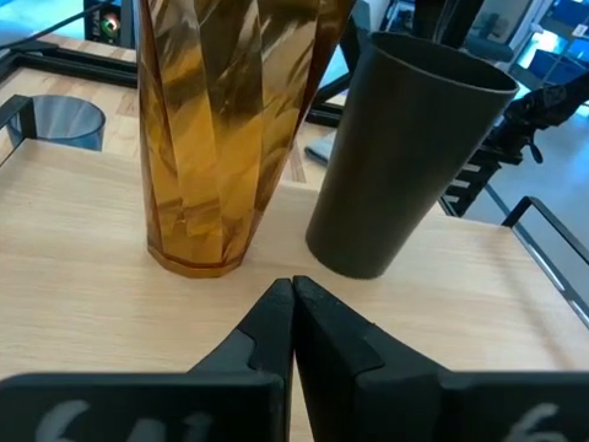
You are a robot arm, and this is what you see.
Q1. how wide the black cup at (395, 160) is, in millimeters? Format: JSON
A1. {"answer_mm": 67}

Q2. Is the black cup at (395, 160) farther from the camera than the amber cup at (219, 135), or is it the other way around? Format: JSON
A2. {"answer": "black cup"}

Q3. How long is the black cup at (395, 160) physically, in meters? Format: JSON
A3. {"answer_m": 0.145}

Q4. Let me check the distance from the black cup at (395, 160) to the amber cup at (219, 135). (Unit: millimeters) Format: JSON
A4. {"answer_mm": 90}

